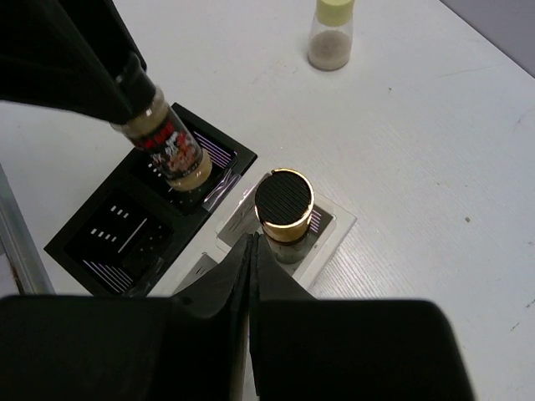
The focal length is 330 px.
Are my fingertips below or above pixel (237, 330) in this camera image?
above
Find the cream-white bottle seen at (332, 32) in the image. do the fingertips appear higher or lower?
lower
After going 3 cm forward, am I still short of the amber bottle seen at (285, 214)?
yes
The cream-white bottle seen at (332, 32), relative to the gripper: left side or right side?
right
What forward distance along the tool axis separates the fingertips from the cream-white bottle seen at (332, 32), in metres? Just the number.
0.360
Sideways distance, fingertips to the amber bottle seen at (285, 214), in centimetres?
right 1.8
